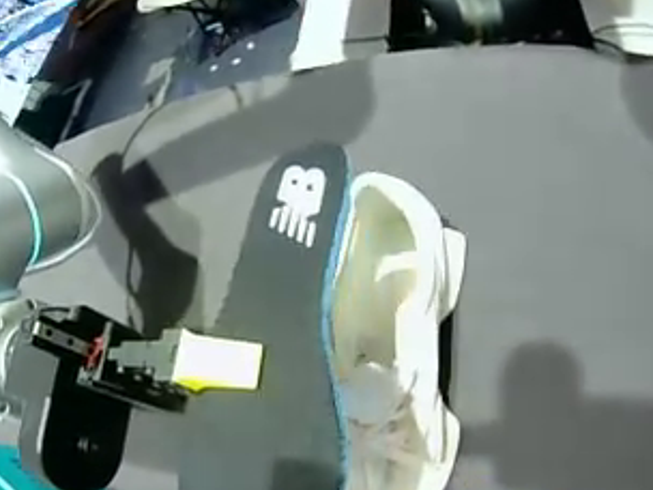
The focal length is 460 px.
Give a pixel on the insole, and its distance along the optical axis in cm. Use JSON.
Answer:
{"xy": [263, 402], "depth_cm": 19.5}

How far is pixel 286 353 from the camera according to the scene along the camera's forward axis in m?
0.20

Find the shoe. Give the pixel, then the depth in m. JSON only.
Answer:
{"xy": [400, 340], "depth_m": 0.290}

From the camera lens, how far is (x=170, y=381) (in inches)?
7.86

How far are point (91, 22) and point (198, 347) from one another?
3.94 meters

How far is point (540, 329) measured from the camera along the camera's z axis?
0.35 metres

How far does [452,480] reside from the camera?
33.6cm

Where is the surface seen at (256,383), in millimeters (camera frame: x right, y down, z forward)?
(-32, 64, 201)

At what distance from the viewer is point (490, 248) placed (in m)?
0.40

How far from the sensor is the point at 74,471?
20.9cm

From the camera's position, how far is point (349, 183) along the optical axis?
24.7cm

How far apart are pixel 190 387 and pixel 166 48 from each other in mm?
2600

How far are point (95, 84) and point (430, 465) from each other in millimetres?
3085

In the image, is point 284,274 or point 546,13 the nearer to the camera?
point 284,274

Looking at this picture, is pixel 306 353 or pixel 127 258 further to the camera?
pixel 127 258

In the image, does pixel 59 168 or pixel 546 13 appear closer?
pixel 59 168

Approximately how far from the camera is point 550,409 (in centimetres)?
32.6

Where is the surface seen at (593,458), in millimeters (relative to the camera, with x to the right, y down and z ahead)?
(226, 153, 293)

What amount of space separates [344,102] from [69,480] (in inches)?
19.17
